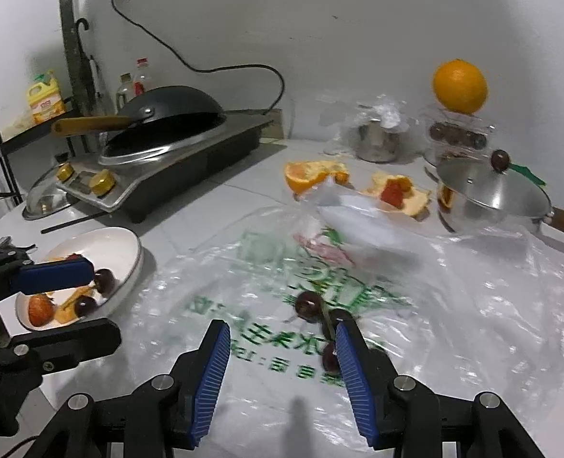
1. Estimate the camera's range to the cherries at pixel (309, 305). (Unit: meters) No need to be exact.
It's about 0.24 meters away.
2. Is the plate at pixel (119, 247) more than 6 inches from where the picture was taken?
yes
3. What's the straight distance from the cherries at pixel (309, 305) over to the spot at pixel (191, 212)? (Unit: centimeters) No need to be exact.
About 27 centimeters apart.
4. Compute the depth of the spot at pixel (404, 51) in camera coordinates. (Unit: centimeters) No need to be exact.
Approximately 48 centimeters.
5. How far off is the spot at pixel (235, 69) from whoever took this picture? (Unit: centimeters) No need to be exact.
Approximately 68 centimeters.
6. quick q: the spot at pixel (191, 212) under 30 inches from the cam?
yes
